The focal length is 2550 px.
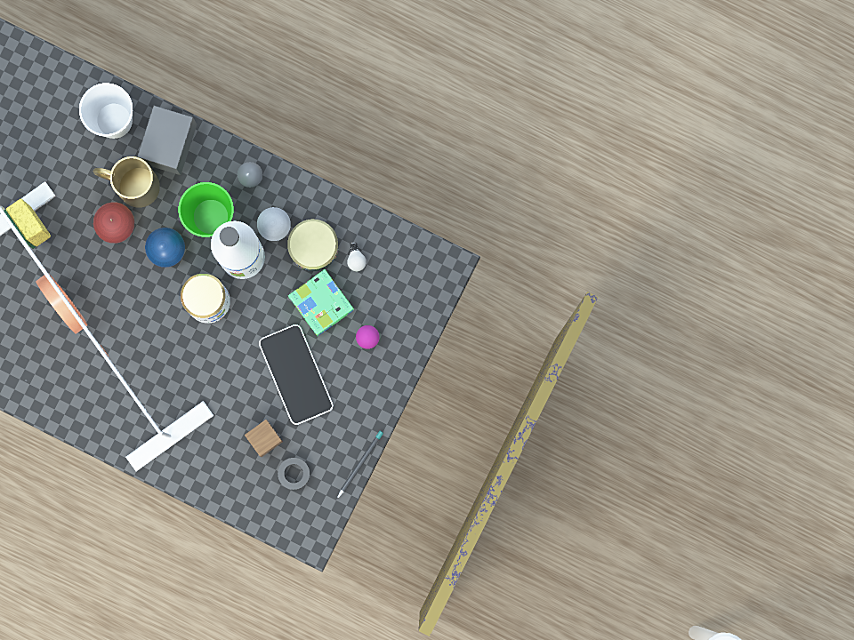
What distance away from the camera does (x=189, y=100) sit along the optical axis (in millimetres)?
5185

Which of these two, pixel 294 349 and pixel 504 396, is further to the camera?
pixel 504 396

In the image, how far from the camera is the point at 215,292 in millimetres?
4187

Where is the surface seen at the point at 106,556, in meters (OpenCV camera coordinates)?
(-0.644, 0.476, 5.108)

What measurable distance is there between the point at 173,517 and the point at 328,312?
3.297 ft

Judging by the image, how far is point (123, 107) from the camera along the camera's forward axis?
431.9cm

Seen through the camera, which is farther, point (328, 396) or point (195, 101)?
point (195, 101)

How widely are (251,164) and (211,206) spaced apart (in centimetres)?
10.2

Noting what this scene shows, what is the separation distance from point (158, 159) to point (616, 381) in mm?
1284

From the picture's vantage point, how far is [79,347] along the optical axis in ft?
14.074

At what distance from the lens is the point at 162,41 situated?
204.52 inches

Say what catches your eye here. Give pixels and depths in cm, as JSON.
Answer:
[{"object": "ball", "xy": [165, 247], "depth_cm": 423.7}, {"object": "bulb", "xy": [356, 259], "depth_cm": 427.1}]

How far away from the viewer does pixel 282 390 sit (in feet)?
14.027

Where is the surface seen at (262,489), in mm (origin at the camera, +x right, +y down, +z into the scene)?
(-275, 284, 4270)

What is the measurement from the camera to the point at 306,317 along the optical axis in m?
4.264

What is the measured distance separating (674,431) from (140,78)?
1.300m

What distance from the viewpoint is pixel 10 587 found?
16.741 feet
